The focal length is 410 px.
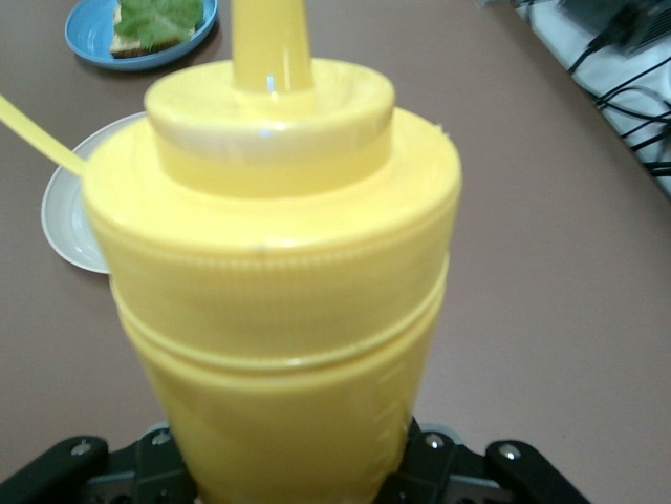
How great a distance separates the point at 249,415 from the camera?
89mm

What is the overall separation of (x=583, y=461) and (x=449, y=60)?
427 mm

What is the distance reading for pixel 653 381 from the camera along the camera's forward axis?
0.298m

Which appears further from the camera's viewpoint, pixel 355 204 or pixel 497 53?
pixel 497 53

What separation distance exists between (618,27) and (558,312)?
365mm

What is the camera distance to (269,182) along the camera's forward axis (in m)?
0.070

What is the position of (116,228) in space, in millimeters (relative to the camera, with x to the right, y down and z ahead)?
(-37, -4, 67)

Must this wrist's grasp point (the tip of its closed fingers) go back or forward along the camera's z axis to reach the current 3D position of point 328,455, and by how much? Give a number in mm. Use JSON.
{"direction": "back", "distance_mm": 69}

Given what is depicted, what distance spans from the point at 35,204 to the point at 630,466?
0.566 metres

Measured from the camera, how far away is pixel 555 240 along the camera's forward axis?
0.359 meters

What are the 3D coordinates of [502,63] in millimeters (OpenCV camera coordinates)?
(194, -224, 474)

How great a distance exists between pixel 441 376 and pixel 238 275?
275 millimetres

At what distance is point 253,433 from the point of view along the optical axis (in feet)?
0.298

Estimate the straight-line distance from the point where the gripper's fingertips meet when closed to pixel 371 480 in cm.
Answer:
6.0

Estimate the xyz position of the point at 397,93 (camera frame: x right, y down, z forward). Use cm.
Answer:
(6.8, -18.1, 45.9)

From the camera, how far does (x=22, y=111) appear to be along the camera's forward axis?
0.483 m

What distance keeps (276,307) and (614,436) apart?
1.039ft

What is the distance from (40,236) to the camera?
39.5 cm

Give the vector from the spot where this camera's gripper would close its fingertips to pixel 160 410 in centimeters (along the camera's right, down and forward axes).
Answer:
(-12.6, 6.1, 14.7)

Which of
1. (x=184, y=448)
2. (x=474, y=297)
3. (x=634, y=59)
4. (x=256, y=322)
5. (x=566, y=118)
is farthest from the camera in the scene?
(x=634, y=59)

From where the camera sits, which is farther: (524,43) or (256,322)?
(524,43)

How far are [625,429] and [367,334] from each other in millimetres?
304

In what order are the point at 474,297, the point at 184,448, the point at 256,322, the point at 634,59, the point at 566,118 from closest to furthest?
the point at 256,322, the point at 184,448, the point at 474,297, the point at 566,118, the point at 634,59

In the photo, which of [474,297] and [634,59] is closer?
[474,297]

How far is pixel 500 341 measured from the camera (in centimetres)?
31.9

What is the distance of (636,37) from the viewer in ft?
1.490

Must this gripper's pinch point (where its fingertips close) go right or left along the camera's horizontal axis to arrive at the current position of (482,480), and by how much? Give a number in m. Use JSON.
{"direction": "right", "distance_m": 0.047}
